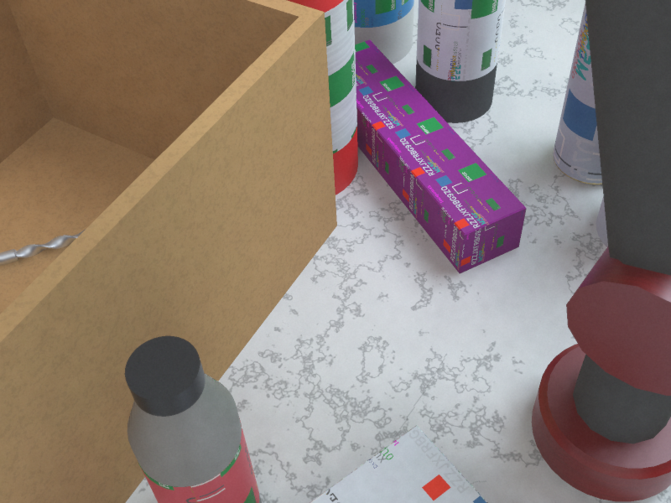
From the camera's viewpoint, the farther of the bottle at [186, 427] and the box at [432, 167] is the box.
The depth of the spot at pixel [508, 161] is 60.7 cm.
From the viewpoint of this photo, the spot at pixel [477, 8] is 55.9 cm away.
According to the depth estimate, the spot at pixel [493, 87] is 63.4 cm from the camera.
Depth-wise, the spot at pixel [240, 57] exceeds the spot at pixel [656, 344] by 14.7 cm.
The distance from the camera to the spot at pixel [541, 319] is 51.7 cm.
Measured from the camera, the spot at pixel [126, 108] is 59.1 cm away.
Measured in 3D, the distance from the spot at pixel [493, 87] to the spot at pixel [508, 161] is 6.5 cm.
